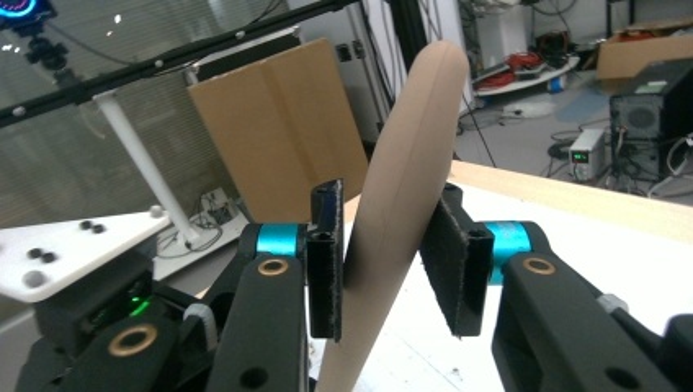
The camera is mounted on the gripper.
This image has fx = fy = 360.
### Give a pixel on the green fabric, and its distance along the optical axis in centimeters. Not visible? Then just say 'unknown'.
unknown

